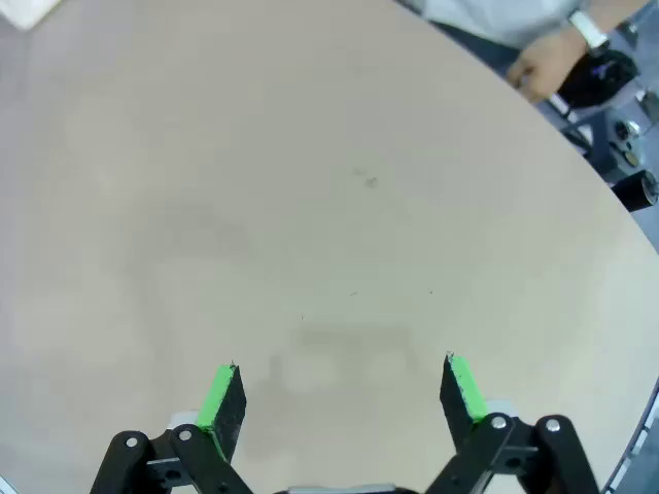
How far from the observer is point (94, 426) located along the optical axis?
22.9 centimetres

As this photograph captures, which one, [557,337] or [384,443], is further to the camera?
[557,337]

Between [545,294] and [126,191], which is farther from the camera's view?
[545,294]

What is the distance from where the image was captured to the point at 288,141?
28.9 cm

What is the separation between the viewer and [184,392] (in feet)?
0.807

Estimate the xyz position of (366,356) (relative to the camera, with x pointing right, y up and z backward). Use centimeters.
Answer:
(2.8, -7.9, -26.9)

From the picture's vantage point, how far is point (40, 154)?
0.844 feet

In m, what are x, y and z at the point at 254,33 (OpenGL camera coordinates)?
(-0.068, 0.200, -0.303)

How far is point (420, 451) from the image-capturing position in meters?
0.261

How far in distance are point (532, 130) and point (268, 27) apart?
0.278 m

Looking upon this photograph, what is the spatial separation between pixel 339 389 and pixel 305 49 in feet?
0.944

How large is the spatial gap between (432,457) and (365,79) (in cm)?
32.5

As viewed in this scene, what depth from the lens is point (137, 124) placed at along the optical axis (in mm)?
274

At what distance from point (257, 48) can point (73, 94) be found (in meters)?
0.180

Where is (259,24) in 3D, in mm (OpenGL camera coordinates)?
(-64, 213, -305)

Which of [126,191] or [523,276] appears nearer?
[126,191]

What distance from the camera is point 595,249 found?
1.037 ft

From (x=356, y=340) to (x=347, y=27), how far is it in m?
0.284

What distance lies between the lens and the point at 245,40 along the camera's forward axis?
0.985 ft

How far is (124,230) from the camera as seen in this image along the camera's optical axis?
25.9 cm

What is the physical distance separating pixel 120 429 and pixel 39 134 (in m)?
0.267
